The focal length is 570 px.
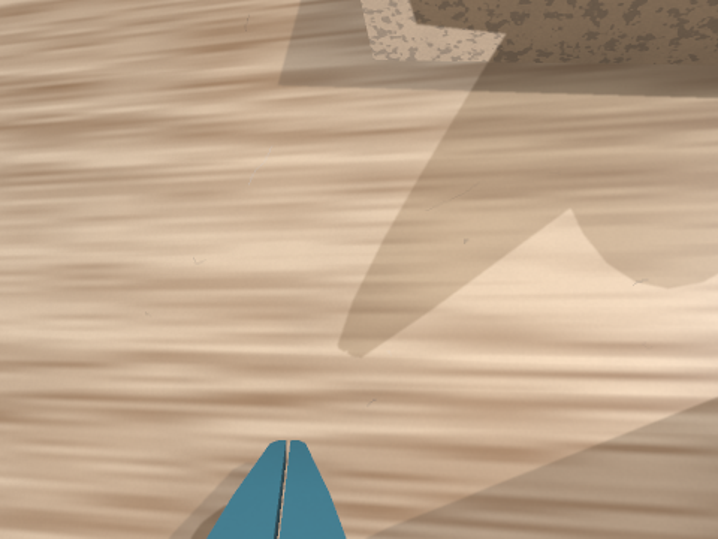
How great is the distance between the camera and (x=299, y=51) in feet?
0.563

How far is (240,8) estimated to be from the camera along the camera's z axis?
0.182m

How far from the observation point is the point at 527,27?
0.143 metres

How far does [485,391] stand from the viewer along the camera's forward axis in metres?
0.127

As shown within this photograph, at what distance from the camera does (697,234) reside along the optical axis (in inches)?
5.18

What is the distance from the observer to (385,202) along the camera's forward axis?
148mm

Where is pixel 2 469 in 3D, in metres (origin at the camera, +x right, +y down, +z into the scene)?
(-0.091, 0.051, 0.141)

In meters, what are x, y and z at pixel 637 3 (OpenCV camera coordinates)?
(0.064, -0.061, 0.131)

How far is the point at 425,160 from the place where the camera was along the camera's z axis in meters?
0.151

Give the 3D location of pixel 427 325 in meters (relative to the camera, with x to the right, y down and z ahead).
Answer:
(0.016, 0.013, 0.135)

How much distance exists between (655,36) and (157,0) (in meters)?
0.153

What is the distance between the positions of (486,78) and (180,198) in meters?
0.092

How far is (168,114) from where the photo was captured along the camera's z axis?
172 millimetres

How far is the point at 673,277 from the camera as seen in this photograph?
129 mm

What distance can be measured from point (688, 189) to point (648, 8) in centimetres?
4.3

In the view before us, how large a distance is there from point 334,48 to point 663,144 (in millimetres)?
94
